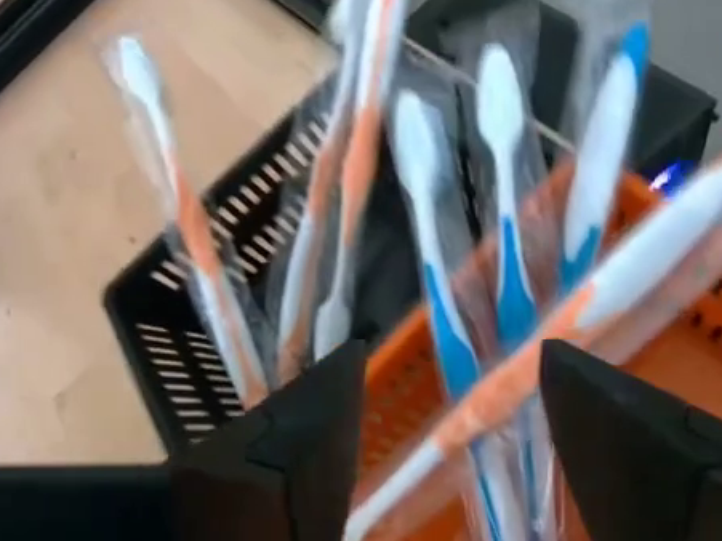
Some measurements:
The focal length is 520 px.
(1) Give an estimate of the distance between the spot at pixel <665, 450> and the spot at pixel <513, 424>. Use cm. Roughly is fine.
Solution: 8 centimetres
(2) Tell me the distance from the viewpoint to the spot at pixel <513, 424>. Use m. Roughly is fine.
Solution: 0.14 metres
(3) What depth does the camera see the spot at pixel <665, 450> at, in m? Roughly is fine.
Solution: 0.06 metres
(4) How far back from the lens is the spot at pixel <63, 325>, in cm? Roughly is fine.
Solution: 32 centimetres
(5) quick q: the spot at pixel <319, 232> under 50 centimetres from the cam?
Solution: yes
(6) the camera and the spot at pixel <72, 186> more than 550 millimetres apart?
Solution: no
